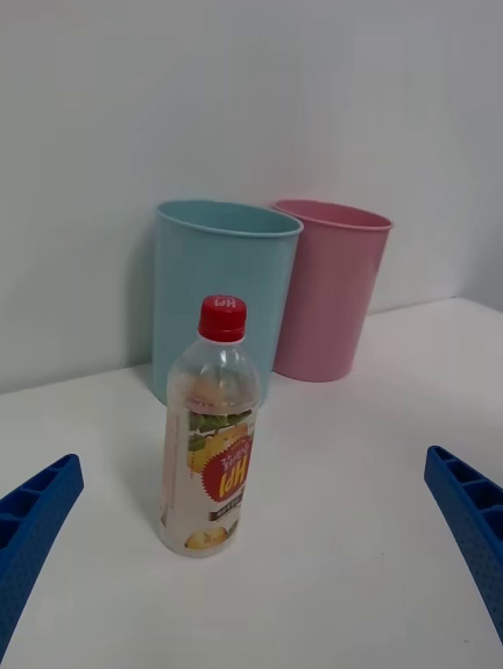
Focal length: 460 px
camera to the surface at column 66, row 385 distance pls
Measure in centimeters. Return JSON.
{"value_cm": 55.7}
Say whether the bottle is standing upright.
Yes, it's upright.
Estimate how far the surface at column 418, row 548 lies from the surface at column 448, row 369 in the physical scene. Measure in centimeters. Return JSON.
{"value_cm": 40.1}
What's the length of the vector from the light blue bin at column 222, row 261 to the pink bin at column 326, row 287, in centimeters? Return JSON.
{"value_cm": 17.7}
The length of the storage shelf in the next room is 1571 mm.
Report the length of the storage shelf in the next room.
The storage shelf in the next room is 1571 mm long.
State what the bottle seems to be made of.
Clear plastic.
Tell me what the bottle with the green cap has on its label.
The cap is red; the label shows fruit and lettering.
30 centimeters — is the pink bin at column 326, row 287 closer than that to the camera? Return JSON.
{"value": false}
